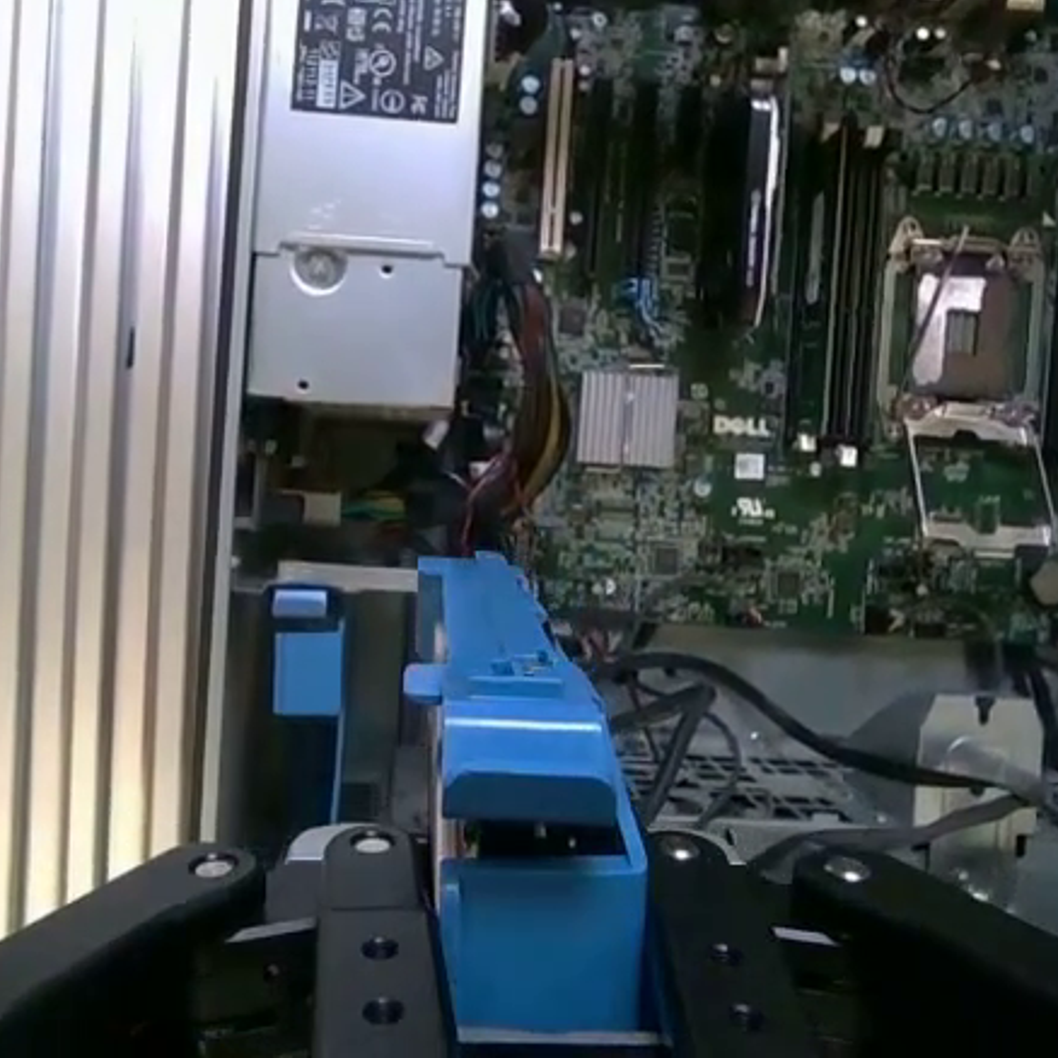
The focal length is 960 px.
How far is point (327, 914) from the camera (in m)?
0.099
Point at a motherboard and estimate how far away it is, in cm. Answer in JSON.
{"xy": [878, 443], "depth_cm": 44.7}
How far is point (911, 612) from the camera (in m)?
0.453
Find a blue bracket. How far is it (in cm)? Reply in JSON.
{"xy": [539, 926], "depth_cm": 10.4}
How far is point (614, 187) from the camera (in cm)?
44.3
